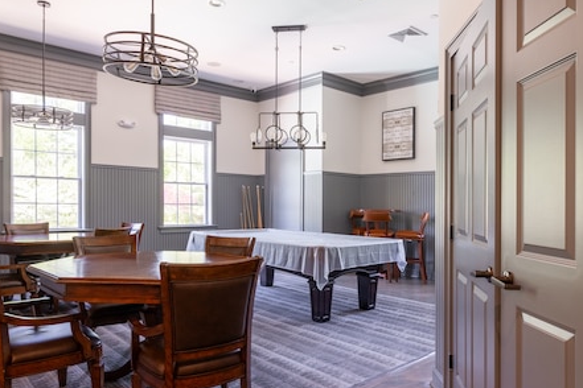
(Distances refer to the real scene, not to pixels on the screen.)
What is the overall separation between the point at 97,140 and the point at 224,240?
13.0ft

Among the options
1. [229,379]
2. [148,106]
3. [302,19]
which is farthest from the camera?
[148,106]

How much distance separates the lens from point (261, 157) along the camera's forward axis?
8.29m

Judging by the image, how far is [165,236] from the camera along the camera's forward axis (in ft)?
22.7

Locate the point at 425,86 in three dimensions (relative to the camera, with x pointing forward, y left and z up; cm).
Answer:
(714, -206, 166)

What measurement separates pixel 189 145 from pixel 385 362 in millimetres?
5298

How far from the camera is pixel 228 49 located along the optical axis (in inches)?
242

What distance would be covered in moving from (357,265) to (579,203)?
123 inches

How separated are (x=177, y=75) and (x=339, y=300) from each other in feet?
10.3

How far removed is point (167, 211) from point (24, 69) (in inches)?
110

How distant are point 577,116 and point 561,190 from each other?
0.64 feet

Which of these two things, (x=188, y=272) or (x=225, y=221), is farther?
(x=225, y=221)

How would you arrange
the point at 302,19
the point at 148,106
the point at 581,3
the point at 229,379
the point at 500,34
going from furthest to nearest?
the point at 148,106 > the point at 302,19 > the point at 229,379 > the point at 500,34 > the point at 581,3

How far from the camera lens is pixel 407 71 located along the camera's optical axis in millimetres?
7239

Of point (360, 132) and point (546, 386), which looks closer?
point (546, 386)

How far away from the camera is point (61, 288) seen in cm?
195

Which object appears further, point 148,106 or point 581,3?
point 148,106

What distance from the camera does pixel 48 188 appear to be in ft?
19.0

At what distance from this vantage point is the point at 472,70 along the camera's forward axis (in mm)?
2006

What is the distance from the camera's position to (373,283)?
4657 mm

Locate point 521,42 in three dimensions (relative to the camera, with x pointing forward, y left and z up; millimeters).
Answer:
(1496, -729, 478)

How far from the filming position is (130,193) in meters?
6.50

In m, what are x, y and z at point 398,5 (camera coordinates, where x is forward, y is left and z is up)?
(4.92, -1.12, 1.99)
